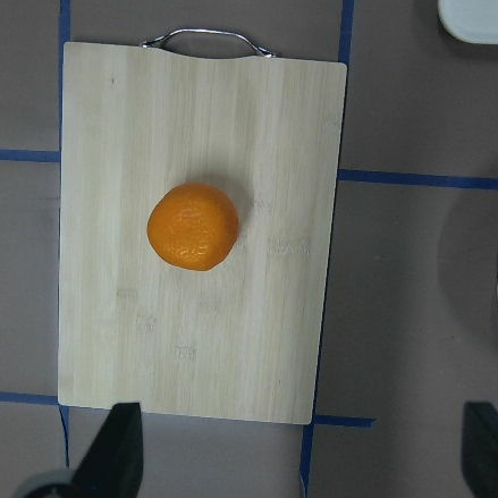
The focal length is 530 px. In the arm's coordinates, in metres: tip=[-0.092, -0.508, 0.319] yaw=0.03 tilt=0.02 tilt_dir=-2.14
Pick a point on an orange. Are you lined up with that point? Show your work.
Orange: at (192, 228)
Spot straight below the gripper: (277, 247)
Offset right in the picture ~ -0.065 m
Offset up in the picture ~ 0.027 m
Picture right, in the arm's axes = (cos(yaw), sin(yaw)) = (cos(0.03), sin(0.03)) = (1.000, 0.030)
Picture up, in the arm's axes = (-sin(yaw), cos(yaw)) = (-0.030, 1.000)
Move = offset right * picture right + offset up * picture up = -0.065 * (1.000, 0.030) + 0.027 * (-0.030, 1.000) = (-0.066, 0.025) m
New position = tip + move = (-0.092, -0.508) + (-0.066, 0.025) = (-0.158, -0.483) m
Distance to move = sqrt((-0.066)**2 + 0.025**2) = 0.071 m
Lined up (within 0.02 m)? 0.071 >= 0.02, so no
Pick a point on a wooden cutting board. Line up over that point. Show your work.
Wooden cutting board: at (220, 342)
Spot straight below the gripper: (277, 247)
Offset right in the picture ~ -0.054 m
Offset up in the picture ~ -0.088 m
Picture right, in the arm's axes = (cos(yaw), sin(yaw)) = (cos(0.03), sin(0.03)) = (1.000, 0.030)
Picture up, in the arm's axes = (-sin(yaw), cos(yaw)) = (-0.030, 1.000)
Move = offset right * picture right + offset up * picture up = -0.054 * (1.000, 0.030) + (-0.088) * (-0.030, 1.000) = (-0.051, -0.090) m
New position = tip + move = (-0.092, -0.508) + (-0.051, -0.090) = (-0.143, -0.598) m
Distance to move = sqrt((-0.051)**2 + (-0.090)**2) = 0.103 m
Lined up to begin with (within 0.02 m)? 0.103 >= 0.02, so no
